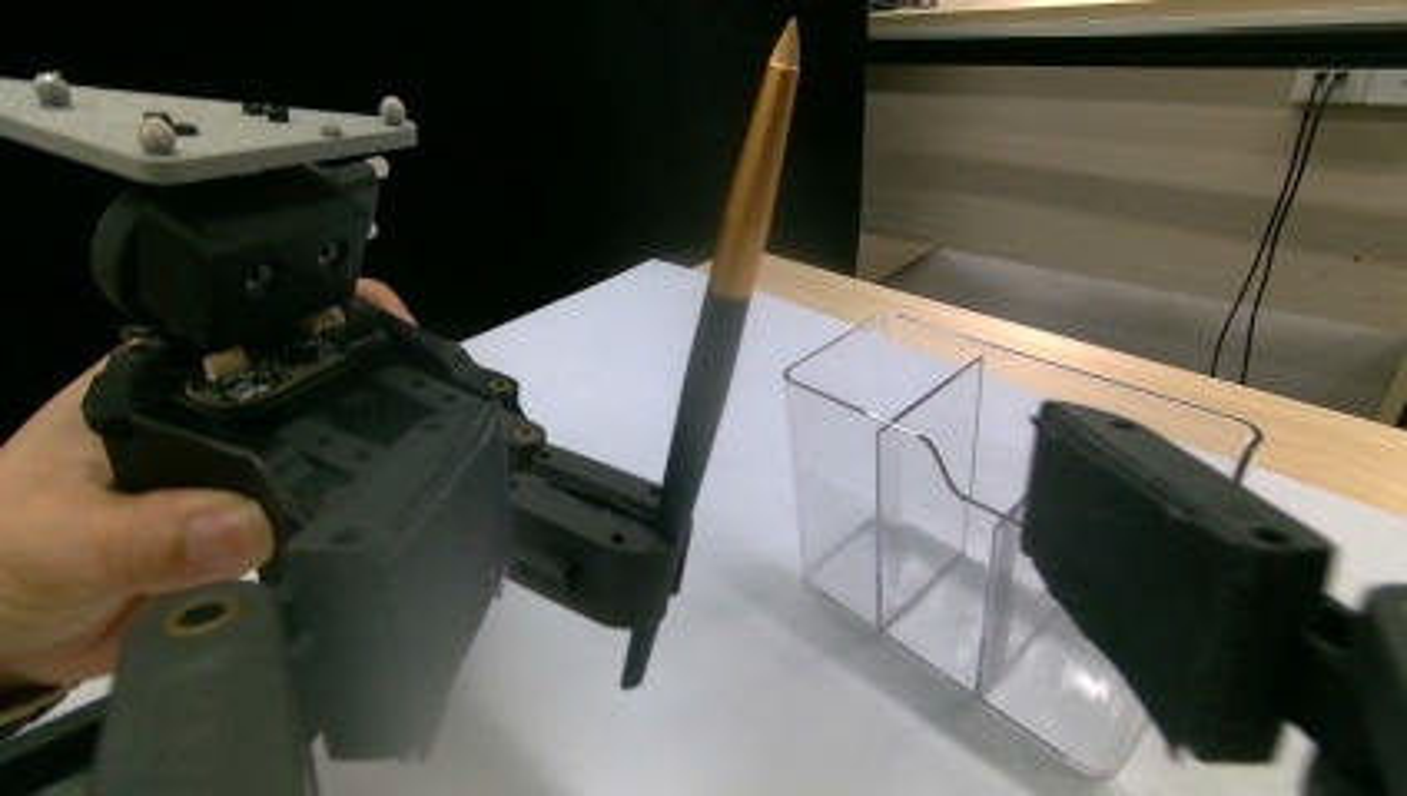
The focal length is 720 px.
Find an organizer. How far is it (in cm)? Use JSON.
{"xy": [924, 538], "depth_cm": 22.6}
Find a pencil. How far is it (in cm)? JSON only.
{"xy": [748, 207], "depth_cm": 10.4}
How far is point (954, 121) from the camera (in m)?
1.492
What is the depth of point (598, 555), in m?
0.139
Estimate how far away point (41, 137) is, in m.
0.127
